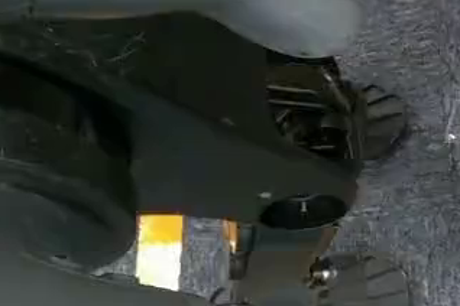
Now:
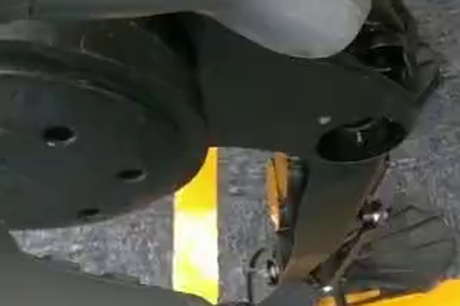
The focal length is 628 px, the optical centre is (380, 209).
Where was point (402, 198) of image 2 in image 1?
[364, 247]
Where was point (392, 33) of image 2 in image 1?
[338, 115]
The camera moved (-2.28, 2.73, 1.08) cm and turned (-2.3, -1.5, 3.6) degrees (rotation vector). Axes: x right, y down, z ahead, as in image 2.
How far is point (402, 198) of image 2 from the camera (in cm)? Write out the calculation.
Same point in image 1: (364, 247)
Lens distortion: small
With the camera's turn undone = (364, 247) rotated by (2.3, 1.5, -3.6) degrees = (382, 222)
Shift in y = 222 − 198 = 24 px
Pixels from centre = 222 − 209 = 13 px
Depth = (focal length × move down − pixels from centre × move ahead) ÷ shift = (628 × 2.73 − 13 × 1.08) ÷ 24 = (1714.44 − 14.04) ÷ 24 = 1700.4 ÷ 24 = 70.9 cm
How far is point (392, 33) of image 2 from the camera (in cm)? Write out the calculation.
Same point in image 1: (338, 115)
Lens distortion: small
With the camera's turn undone = (338, 115) rotated by (2.3, 1.5, -3.6) degrees = (348, 92)
Shift in y = 92 − 33 = 59 px
Pixels from centre = 92 − 209 = -117 px
Depth = (focal length × move down − pixels from centre × move ahead) ÷ shift = (628 × 2.73 − (-117) × 1.08) ÷ 59 = (1714.44 − (-126.36)) ÷ 59 = 1840.8 ÷ 59 = 31.2 cm
